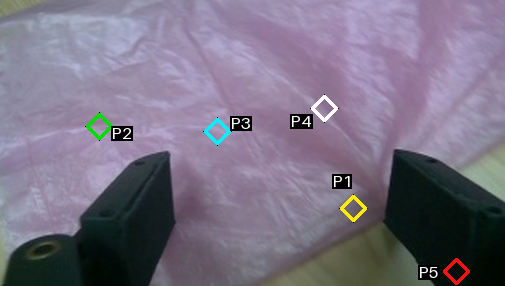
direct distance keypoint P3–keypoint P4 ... 4.7 cm
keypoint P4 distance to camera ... 14.5 cm
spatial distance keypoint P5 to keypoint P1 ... 6.0 cm
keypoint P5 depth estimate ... 7.3 cm
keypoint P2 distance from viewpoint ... 14.8 cm
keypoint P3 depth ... 14.4 cm
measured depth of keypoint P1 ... 13.3 cm
